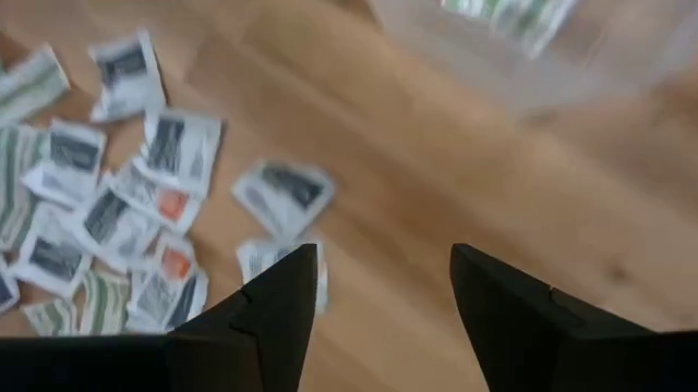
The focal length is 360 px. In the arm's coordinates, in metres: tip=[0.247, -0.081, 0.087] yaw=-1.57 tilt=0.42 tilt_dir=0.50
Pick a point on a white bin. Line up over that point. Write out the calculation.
White bin: at (624, 41)
Going straight down, the gripper lands at: (411, 231)
Offset right in the picture: about 0.113 m
Offset up in the picture: about 0.104 m
Picture right, in the arm's axes = (cos(yaw), sin(yaw)) = (cos(-1.57), sin(-1.57)) = (0.001, -1.000)
Picture up, in the arm's axes = (-sin(yaw), cos(yaw)) = (1.000, 0.001)
Move = offset right * picture right + offset up * picture up = 0.113 * (0.001, -1.000) + 0.104 * (1.000, 0.001) = (0.104, -0.113) m
New position = tip + move = (0.247, -0.081) + (0.104, -0.113) = (0.351, -0.194) m
Distance to move = sqrt(0.104^2 + (-0.113)^2) = 0.154 m
Lined up before moving (within 0.02 m)? 0.154 >= 0.02, so no
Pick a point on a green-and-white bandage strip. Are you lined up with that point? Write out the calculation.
Green-and-white bandage strip: at (35, 82)
Going straight down, the gripper lands at: (411, 231)
Offset right in the picture: about -0.256 m
Offset up in the picture: about 0.100 m
Picture right, in the arm's axes = (cos(yaw), sin(yaw)) = (cos(-1.57), sin(-1.57)) = (0.001, -1.000)
Picture up, in the arm's axes = (-sin(yaw), cos(yaw)) = (1.000, 0.001)
Move = offset right * picture right + offset up * picture up = -0.256 * (0.001, -1.000) + 0.100 * (1.000, 0.001) = (0.100, 0.256) m
New position = tip + move = (0.247, -0.081) + (0.100, 0.256) = (0.347, 0.175) m
Distance to move = sqrt(0.100^2 + 0.256^2) = 0.275 m
Lined up (within 0.02 m)? 0.275 >= 0.02, so no
